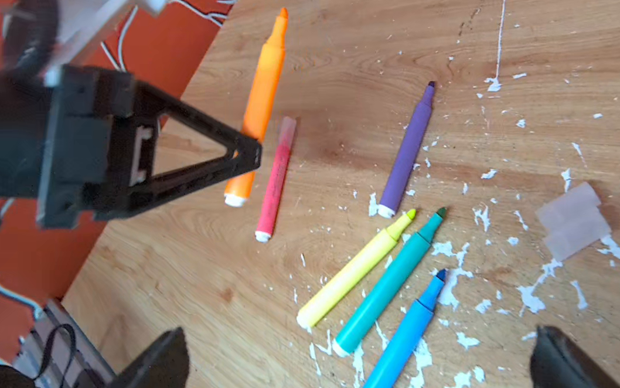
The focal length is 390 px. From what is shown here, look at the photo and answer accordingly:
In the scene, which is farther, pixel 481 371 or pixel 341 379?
pixel 341 379

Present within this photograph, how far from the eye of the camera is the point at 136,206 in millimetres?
212

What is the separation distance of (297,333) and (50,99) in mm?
237

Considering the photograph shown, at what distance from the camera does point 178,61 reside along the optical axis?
0.752 meters

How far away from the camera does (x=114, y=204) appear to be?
201 millimetres

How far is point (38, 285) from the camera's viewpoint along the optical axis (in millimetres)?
669

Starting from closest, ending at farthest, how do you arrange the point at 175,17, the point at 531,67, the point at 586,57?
1. the point at 586,57
2. the point at 531,67
3. the point at 175,17

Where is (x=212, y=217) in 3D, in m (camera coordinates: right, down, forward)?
(-0.111, 0.022, 0.494)

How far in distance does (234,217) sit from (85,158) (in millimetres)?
283

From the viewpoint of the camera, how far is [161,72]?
2.412ft

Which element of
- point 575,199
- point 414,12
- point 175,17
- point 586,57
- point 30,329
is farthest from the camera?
point 175,17

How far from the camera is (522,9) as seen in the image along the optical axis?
1.033 feet

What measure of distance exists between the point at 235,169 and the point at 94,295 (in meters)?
0.434

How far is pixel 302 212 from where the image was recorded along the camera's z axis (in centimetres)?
39.8

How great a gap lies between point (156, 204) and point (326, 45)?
343 mm

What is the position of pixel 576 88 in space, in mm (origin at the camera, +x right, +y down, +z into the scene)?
(196, -71, 259)

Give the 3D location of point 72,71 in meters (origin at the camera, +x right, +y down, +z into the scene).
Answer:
(-0.105, -0.053, 0.186)

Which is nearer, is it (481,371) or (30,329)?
(481,371)

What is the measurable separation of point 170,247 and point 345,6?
1.187 ft

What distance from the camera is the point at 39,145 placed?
0.644 feet

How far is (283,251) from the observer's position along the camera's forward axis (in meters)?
0.395

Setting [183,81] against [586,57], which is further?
[183,81]

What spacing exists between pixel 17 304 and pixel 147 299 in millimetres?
273
